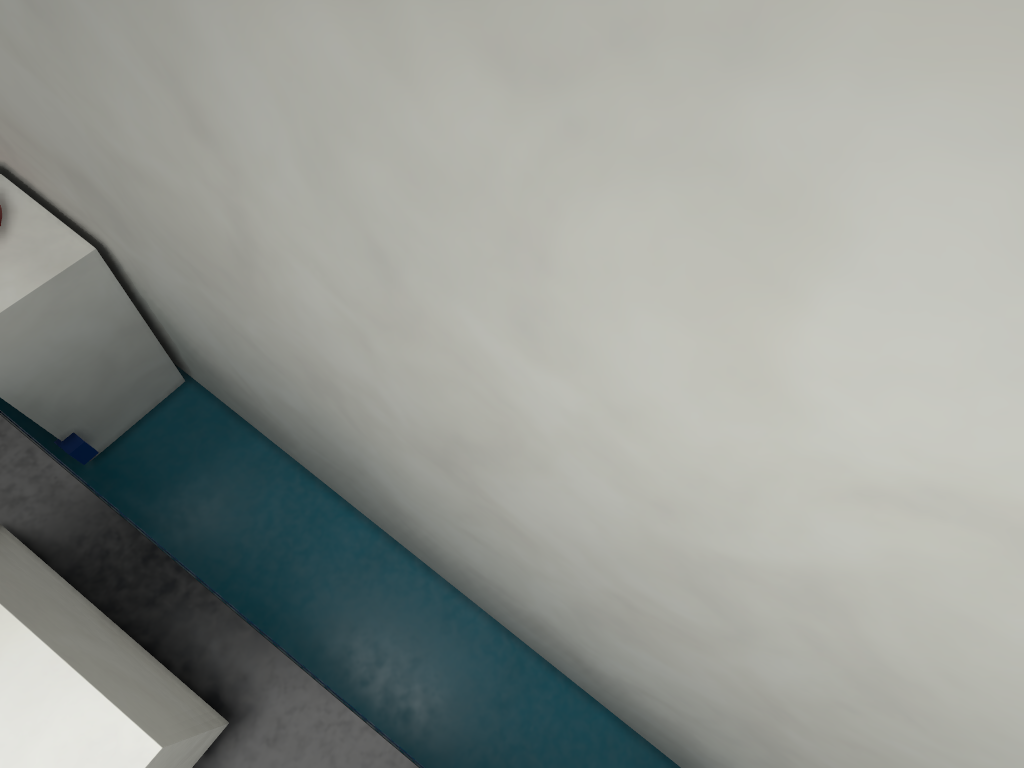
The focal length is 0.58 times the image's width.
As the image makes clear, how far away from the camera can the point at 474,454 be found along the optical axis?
1301 millimetres

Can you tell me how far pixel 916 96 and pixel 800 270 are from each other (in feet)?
0.520

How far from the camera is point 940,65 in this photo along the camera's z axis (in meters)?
0.356

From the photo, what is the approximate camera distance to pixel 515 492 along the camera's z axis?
4.327 feet

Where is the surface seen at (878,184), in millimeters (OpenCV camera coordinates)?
(257, -140, 424)

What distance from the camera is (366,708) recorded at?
7.869 ft

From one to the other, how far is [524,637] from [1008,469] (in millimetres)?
2256

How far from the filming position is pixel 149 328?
93.00 inches

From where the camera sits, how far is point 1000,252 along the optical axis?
40.9 cm

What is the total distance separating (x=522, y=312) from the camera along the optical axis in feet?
2.631

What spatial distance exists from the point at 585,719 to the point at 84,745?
1967mm

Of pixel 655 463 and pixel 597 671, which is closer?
pixel 655 463

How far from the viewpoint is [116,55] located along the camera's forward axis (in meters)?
0.963

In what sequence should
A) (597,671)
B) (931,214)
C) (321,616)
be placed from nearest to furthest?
(931,214) → (597,671) → (321,616)

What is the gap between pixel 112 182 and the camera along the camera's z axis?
4.718ft

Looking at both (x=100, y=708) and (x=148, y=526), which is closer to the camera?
(x=100, y=708)

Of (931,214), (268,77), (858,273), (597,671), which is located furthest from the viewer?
(597,671)

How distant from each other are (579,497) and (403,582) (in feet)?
5.682

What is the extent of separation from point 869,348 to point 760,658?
0.872 m

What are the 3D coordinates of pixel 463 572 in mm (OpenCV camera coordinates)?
(-185, 717, 2302)

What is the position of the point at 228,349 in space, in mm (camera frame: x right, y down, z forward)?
(-921, -112, 1965)

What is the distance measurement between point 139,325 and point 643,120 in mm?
2366

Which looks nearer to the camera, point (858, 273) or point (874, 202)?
point (874, 202)
